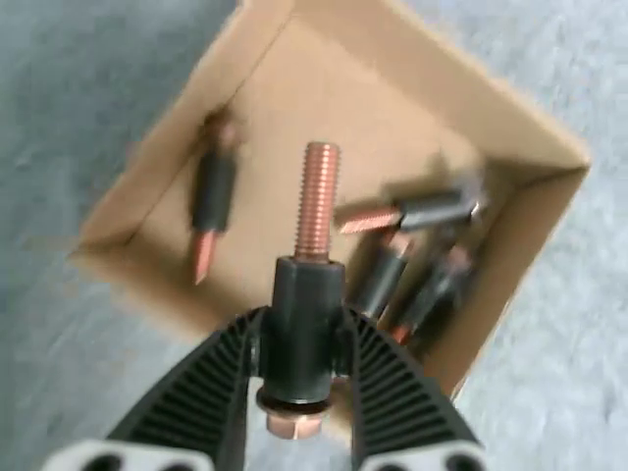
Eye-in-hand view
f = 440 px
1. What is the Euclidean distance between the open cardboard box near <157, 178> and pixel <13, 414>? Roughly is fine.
approximately 13 cm
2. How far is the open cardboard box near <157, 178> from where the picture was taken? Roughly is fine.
approximately 19 cm
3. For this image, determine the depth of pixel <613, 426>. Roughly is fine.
approximately 24 cm
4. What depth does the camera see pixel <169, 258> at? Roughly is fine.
approximately 21 cm
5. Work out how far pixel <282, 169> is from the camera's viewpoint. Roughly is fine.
approximately 22 cm
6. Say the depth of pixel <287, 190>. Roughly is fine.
approximately 22 cm
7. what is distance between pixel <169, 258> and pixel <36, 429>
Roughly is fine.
approximately 10 cm
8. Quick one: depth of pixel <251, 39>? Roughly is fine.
approximately 20 cm
